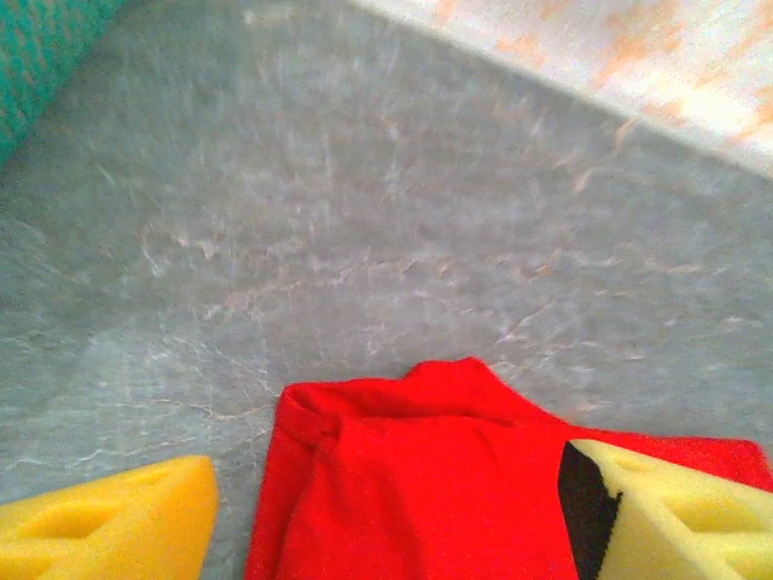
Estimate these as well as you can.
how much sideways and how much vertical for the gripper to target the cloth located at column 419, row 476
That's 1.5 cm to the right and 9.2 cm down.
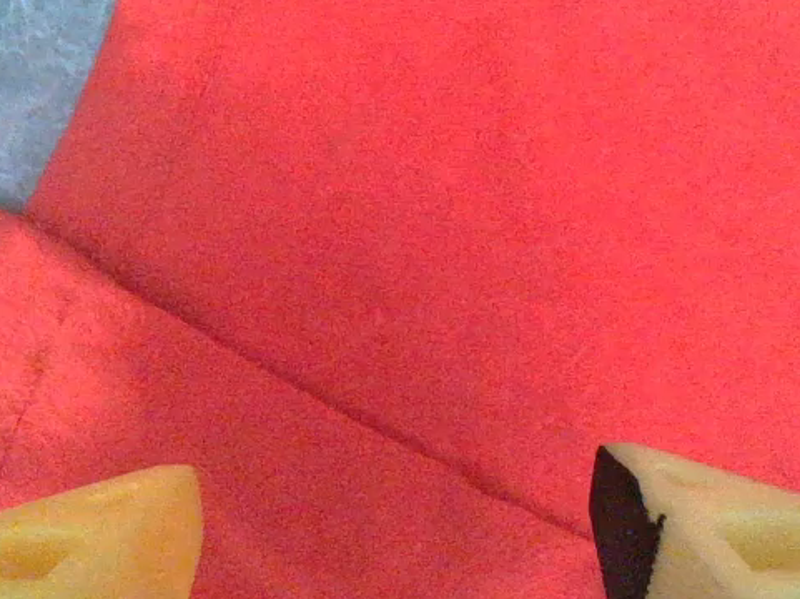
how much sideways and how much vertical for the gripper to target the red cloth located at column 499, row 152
That's 1.9 cm to the right and 3.3 cm up.
